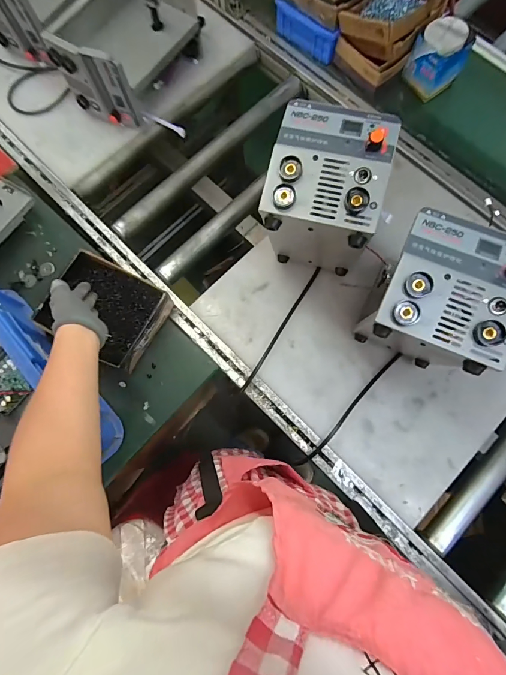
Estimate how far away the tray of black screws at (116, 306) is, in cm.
66.7
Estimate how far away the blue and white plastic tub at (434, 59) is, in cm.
77.8
